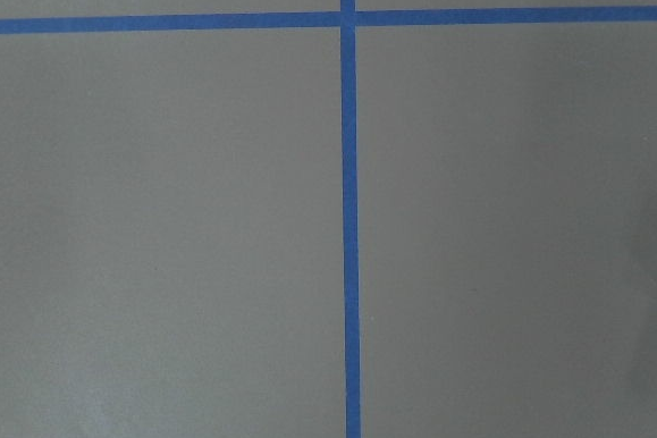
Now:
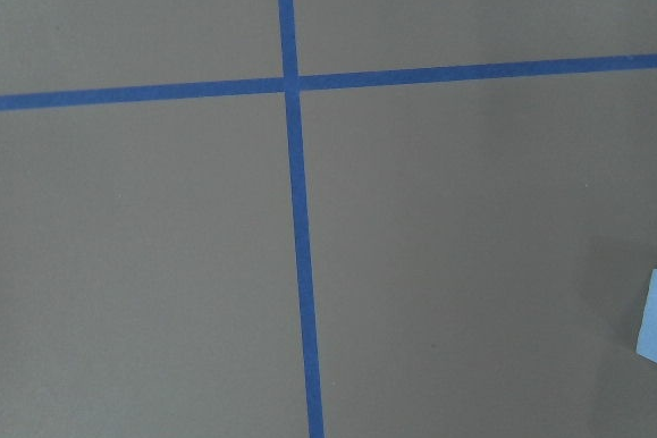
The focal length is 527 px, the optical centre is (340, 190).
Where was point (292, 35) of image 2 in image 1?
out of view
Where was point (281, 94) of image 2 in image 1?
[337, 29]
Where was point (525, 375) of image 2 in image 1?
[566, 326]
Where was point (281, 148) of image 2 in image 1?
[334, 83]
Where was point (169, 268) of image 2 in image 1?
[218, 196]
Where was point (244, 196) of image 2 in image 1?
[295, 130]
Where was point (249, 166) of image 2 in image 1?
[301, 99]
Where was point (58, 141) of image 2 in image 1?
[118, 65]
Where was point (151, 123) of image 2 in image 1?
[208, 51]
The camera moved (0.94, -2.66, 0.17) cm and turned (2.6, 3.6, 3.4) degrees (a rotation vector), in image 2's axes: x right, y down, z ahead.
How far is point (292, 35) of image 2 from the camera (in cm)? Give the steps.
Match in image 1: out of view, so can't triangulate
Estimated depth ≈ 35.7 cm
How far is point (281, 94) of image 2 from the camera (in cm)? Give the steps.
Match in image 1: (337, 29)
Lens distortion: small
Without the rotation = (337, 29) rotated by (-2.6, -3.6, -3.4) degrees = (295, 56)
Shift in y = 56 - 94 = -38 px
Pixels from centre = 56 - 190 = -134 px
Depth = (focal length * move down - pixels from centre * move ahead) / shift = (527 * (-2.66) - (-134) * 0.17) / (-38) = (-1401.82 - (-22.78)) / (-38) = -1379.04 / (-38) = 36.3 cm
